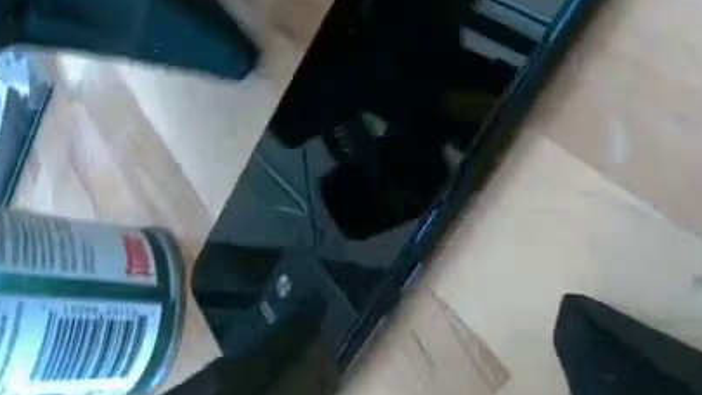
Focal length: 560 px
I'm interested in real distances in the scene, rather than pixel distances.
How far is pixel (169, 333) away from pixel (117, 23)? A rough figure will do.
11 cm.
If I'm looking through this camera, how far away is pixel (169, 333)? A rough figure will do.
21 cm.
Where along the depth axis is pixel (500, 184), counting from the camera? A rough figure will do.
12 cm.
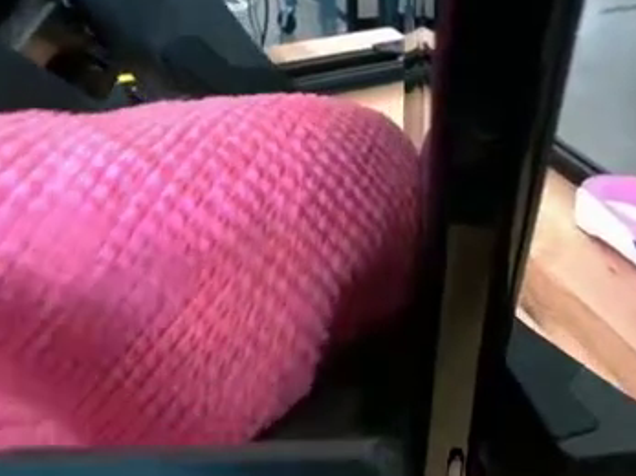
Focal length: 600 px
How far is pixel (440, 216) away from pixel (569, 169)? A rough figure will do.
58 cm.
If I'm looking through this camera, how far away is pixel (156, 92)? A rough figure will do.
13 cm.
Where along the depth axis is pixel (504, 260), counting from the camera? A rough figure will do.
6 cm.
